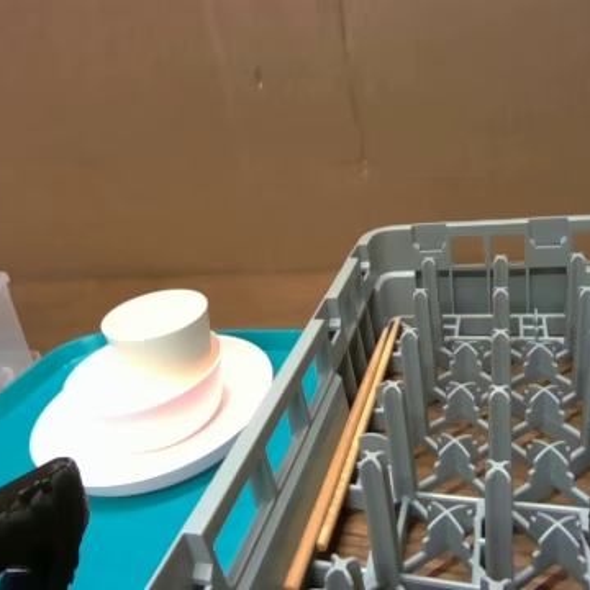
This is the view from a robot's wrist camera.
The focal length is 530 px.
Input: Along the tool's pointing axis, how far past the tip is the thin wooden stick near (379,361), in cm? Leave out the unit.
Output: 28.3
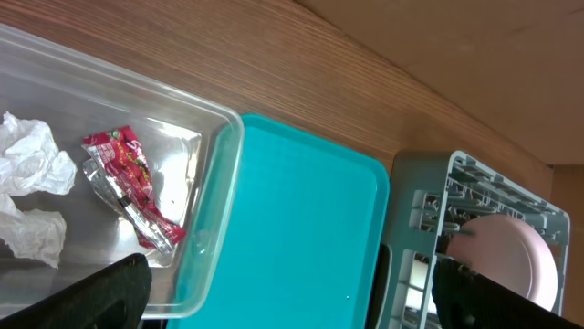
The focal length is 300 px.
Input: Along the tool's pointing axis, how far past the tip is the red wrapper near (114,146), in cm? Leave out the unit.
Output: 19.3
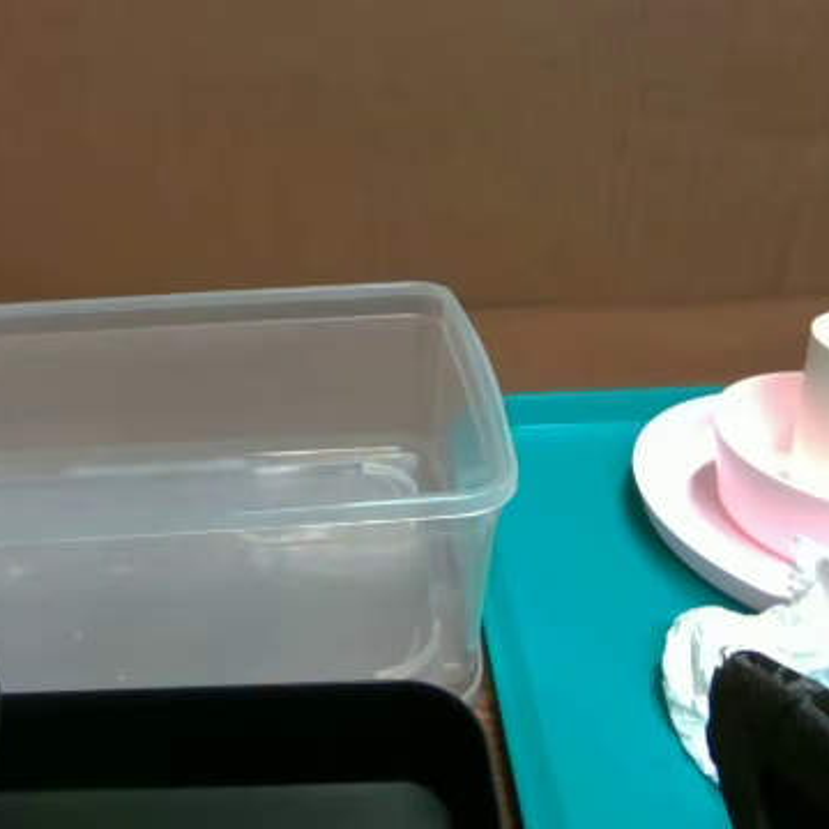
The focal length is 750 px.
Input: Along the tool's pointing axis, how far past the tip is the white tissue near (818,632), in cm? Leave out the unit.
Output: 13.4
